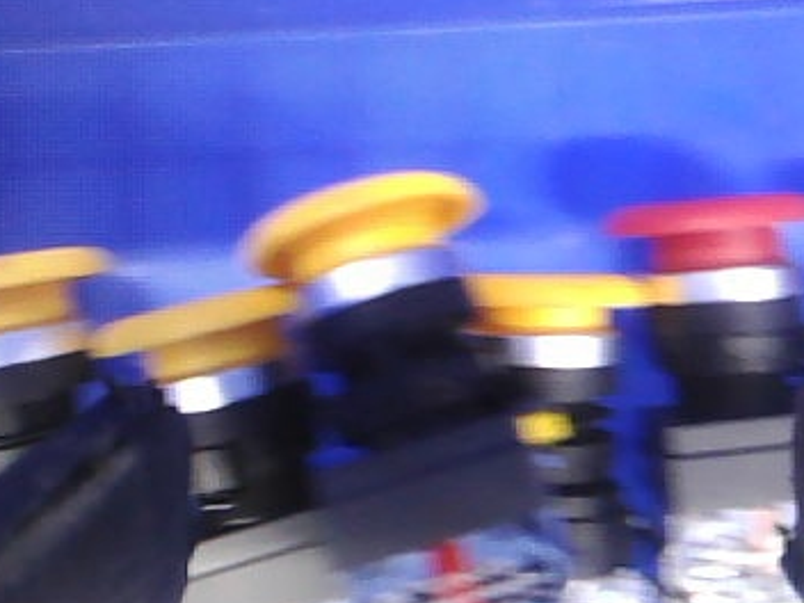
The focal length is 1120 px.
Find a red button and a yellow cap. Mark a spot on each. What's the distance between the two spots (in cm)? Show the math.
Red button: at (700, 236), depth ≈ 19.4 cm
Yellow cap: at (375, 215), depth ≈ 17.0 cm
Difference in the image plane ≈ 5.4 cm
Depth difference = 19.4 - 17.0 = 2.4 cm
Straight-line distance = √(difference in the image plane² + depth difference²) = √(5.4² + 2.4²) = 5.9 cm
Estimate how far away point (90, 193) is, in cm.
21.2
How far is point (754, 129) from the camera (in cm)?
22.7
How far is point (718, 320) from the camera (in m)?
0.194
